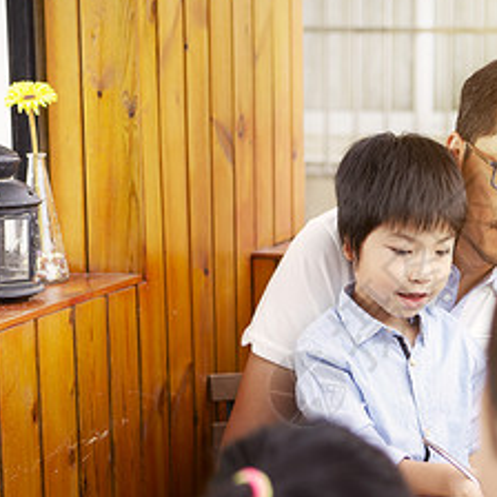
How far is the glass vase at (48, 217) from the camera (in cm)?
231.1
